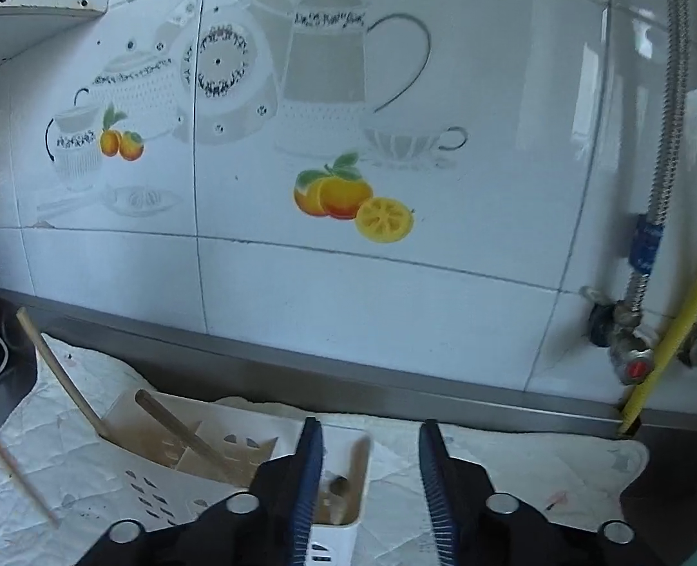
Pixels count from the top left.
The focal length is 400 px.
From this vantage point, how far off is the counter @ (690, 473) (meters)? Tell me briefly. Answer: Depth: 0.302 metres.
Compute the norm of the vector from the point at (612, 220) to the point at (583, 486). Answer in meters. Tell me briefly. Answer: Somewhere around 0.281 metres.
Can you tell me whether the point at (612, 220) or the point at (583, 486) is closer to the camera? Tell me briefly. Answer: The point at (612, 220).
